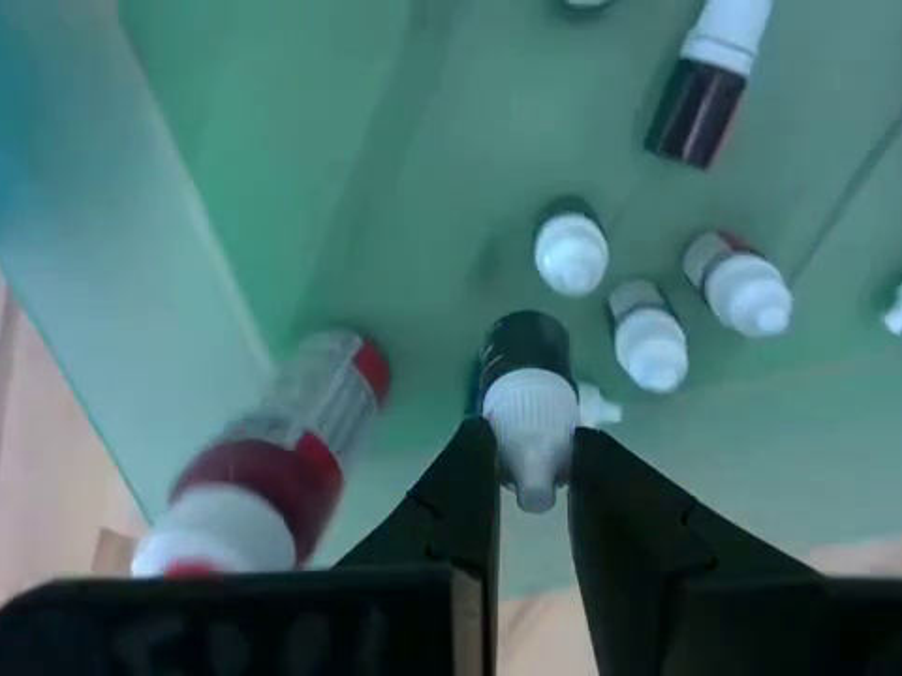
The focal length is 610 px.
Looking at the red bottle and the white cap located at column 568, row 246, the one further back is the white cap.
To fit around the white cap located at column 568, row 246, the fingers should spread 1.7 cm.
